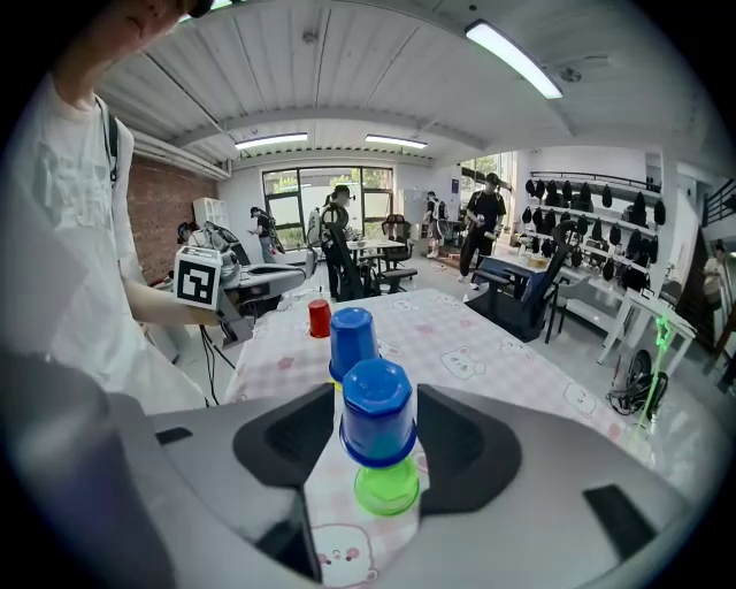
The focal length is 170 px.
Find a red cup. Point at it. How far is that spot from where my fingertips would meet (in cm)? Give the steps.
Where the fingertips would meet: at (361, 381), depth: about 10.7 cm
Red cup: at (320, 315), depth: about 39.2 cm
Forward = object depth - fingertip depth = 39.2 - 10.7 = 28.5 cm
Right of the fingertips: about -11.2 cm
Down from the fingertips: about -1.6 cm
Total distance = sqrt(forward^2 + right^2 + down^2) = sqrt(28.5^2 + (-11.2)^2 + (-1.6)^2) = 30.7 cm
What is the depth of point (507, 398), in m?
0.226
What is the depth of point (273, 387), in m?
0.274
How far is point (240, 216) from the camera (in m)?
3.481
